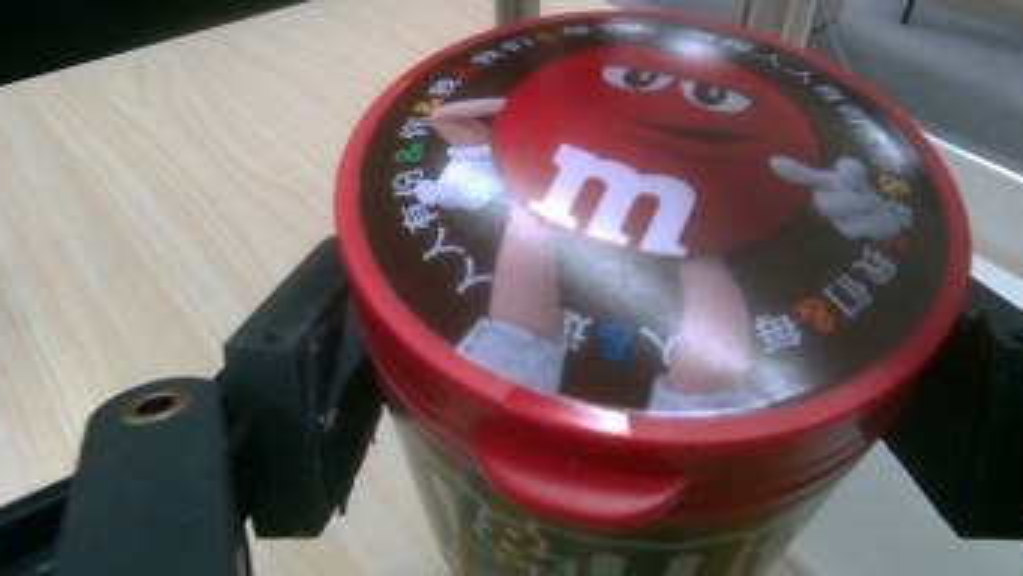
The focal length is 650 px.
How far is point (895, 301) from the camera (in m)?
0.061
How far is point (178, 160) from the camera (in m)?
0.379
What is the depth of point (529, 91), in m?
0.081
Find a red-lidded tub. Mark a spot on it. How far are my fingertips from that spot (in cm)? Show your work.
Where the fingertips would meet: pixel (602, 253), depth ~ 11.2 cm
Red-lidded tub: pixel (655, 244), depth ~ 6.4 cm
Forward = object depth - fingertip depth = 6.4 - 11.2 = -4.8 cm
Right of the fingertips ~ 0.1 cm
Down from the fingertips ~ -0.4 cm
Straight-line distance = sqrt(forward**2 + right**2 + down**2) = sqrt((-4.8)**2 + 0.1**2 + (-0.4)**2) = 4.8 cm
